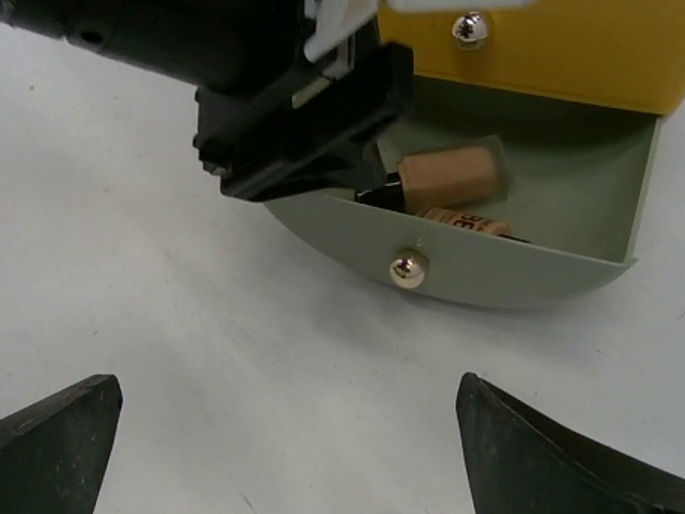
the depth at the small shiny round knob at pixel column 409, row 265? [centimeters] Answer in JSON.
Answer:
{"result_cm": 33.1}
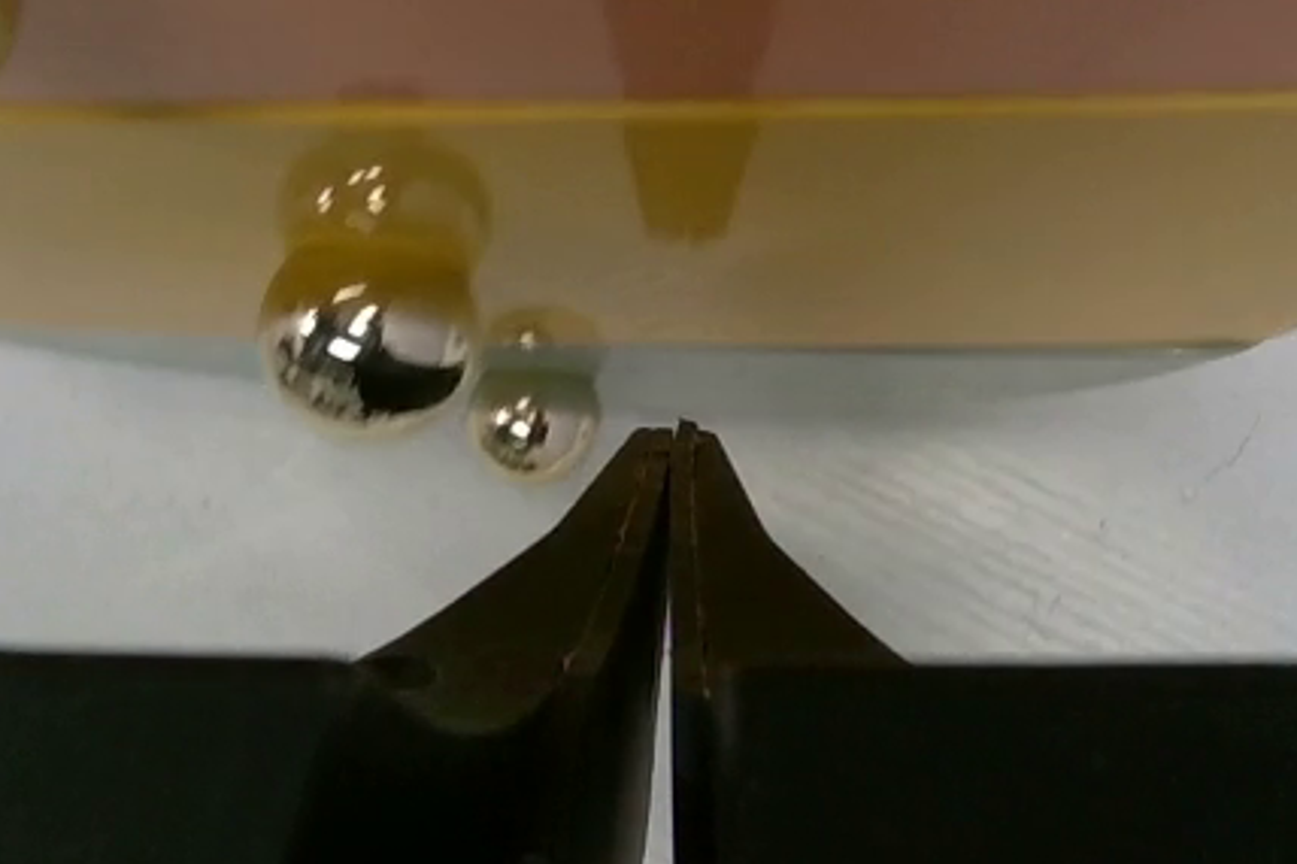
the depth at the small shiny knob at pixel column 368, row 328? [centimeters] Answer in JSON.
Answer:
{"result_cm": 11.9}
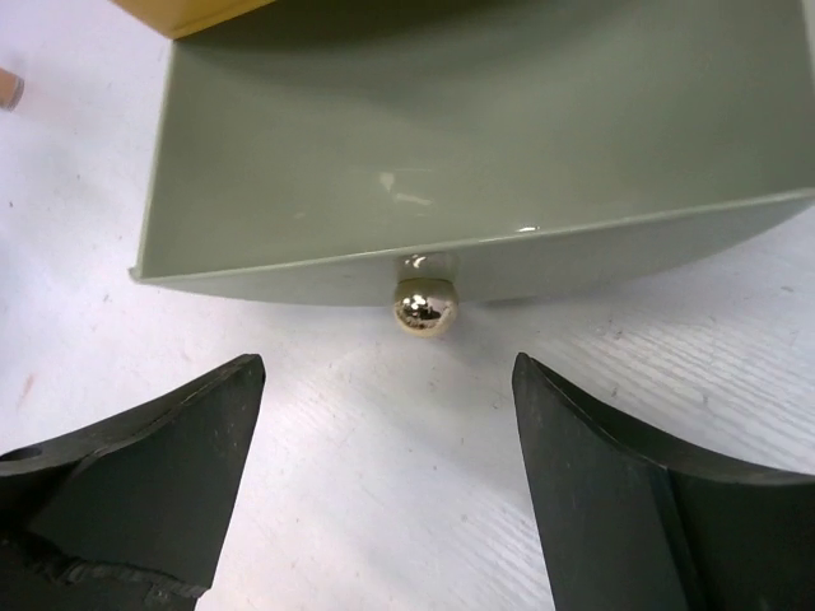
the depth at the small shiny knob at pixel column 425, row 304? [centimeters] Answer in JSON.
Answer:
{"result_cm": 16.6}
